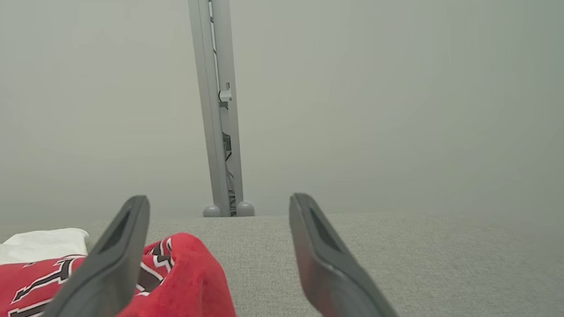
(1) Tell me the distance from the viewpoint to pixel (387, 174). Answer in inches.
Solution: 29.5 inches
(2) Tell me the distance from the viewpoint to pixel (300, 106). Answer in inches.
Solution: 27.4 inches
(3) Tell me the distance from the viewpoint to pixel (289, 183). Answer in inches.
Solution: 29.5 inches
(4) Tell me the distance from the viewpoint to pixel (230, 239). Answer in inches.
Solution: 15.7 inches
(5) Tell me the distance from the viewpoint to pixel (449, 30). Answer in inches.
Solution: 26.1 inches
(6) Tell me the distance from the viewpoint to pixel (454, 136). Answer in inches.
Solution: 28.6 inches
